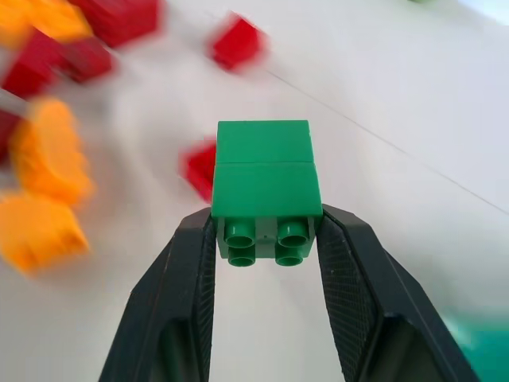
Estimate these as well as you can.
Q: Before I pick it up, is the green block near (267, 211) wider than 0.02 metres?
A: yes
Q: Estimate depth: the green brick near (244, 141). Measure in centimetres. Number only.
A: 10.3
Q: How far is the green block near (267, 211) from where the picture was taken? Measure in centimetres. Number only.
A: 8.8
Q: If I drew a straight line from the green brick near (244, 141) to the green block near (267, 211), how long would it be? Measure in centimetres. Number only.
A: 2.8
